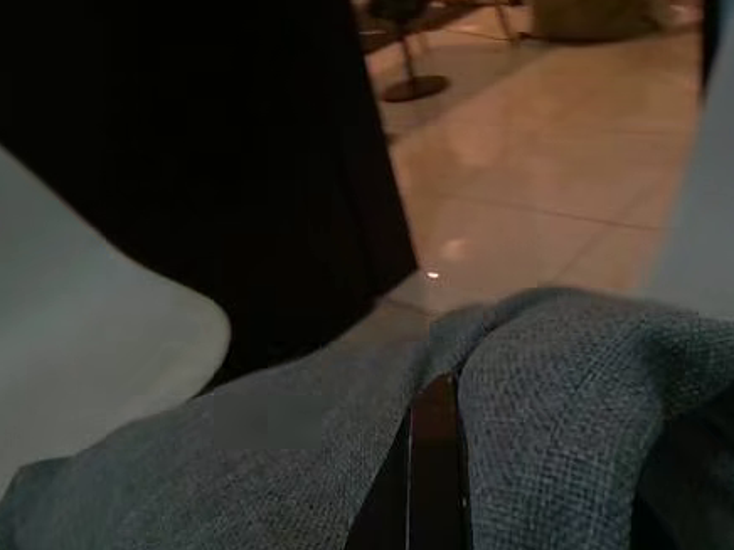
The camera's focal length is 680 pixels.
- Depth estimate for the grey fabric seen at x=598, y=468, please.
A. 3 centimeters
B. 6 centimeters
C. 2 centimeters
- B
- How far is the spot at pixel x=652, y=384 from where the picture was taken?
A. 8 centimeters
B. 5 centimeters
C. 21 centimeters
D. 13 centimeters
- A
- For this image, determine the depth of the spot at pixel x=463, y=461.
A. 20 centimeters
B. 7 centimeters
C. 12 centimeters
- B
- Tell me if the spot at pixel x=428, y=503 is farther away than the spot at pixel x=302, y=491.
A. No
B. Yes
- A
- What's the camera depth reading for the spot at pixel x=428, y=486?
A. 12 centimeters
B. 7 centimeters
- B
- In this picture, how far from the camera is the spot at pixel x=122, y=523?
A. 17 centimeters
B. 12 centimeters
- B
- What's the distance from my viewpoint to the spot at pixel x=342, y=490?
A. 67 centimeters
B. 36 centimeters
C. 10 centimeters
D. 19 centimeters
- C
